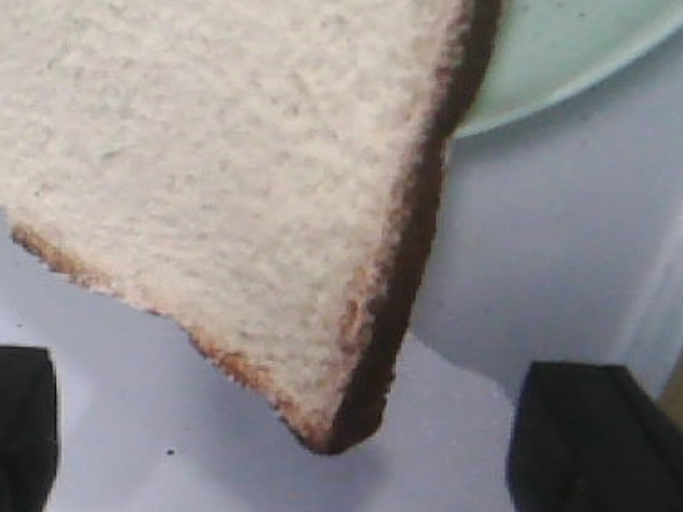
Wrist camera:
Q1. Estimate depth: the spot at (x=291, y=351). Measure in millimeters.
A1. 153 millimeters

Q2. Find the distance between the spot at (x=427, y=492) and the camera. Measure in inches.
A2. 7.7 inches

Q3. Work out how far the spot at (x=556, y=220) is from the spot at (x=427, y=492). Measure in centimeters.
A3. 6.6 centimeters

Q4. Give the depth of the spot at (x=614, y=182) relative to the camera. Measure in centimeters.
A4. 16.7 centimeters

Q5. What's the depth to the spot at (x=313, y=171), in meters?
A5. 0.148 meters

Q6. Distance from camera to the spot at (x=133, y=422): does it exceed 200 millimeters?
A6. yes

